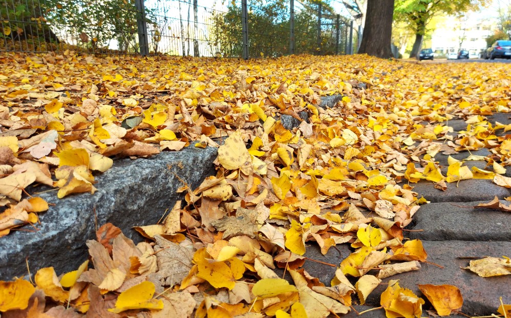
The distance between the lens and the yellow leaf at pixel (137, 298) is 18 inches.
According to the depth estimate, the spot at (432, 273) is 21 inches from the camera.
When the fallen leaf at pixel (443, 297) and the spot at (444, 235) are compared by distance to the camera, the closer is the fallen leaf at pixel (443, 297).
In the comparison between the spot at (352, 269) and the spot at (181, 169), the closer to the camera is the spot at (352, 269).
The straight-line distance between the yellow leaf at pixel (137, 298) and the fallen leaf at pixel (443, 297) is 14 inches.
